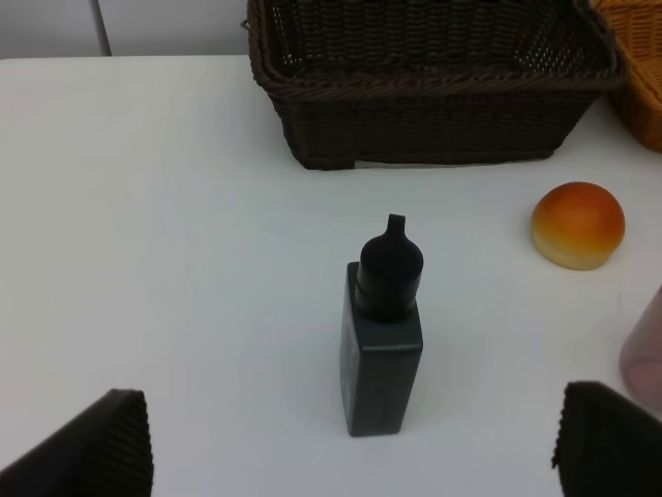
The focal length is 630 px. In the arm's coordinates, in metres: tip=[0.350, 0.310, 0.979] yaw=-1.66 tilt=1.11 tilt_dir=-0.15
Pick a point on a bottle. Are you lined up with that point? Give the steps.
Bottle: at (383, 343)
Spot straight below the gripper: below the image
Gap right in the image: about 0.035 m
Gap up in the image: about 0.101 m
Image right, in the arm's axes = (cos(yaw), sin(yaw)) = (cos(-1.66), sin(-1.66)) = (-0.089, -0.996)
Image up, in the arm's axes = (-sin(yaw), cos(yaw)) = (0.996, -0.089)
Move = gap right * image right + gap up * image up = 0.035 * (-0.089, -0.996) + 0.101 * (0.996, -0.089) = (0.097, -0.044) m
New position = tip + move = (0.350, 0.310) + (0.097, -0.044) = (0.447, 0.266) m
Distance to move = sqrt(0.097^2 + (-0.044)^2) = 0.107 m
Lined up (within 0.02 m)? 0.107 >= 0.02, so no
